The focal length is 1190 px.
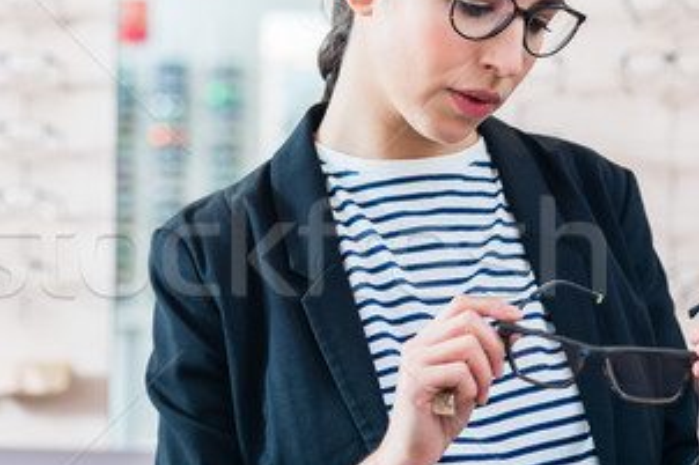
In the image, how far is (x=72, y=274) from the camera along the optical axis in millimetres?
1883

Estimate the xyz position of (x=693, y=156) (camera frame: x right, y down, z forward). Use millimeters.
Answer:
(523, -116, 1853)

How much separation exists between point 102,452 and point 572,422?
1.17 metres

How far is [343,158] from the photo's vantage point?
1.00 metres

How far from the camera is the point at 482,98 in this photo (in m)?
0.92

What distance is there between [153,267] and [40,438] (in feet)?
3.48

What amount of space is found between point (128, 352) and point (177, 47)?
502 mm

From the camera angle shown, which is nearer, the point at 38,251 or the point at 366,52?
the point at 366,52

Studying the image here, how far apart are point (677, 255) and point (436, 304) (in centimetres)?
100

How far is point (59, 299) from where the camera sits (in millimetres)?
1884

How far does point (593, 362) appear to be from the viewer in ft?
2.94

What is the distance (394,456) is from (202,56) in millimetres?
1288

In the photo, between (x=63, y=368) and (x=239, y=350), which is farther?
(x=63, y=368)

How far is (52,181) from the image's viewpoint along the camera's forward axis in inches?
74.7

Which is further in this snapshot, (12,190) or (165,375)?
(12,190)

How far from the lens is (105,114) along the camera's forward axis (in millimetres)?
1900

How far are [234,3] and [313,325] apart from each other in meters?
1.15

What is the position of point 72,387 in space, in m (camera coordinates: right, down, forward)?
(-0.44, 0.25, 1.89)

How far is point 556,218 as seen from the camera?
3.18ft

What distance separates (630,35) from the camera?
1860mm

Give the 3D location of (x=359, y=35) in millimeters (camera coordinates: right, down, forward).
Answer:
(8, -167, 1016)
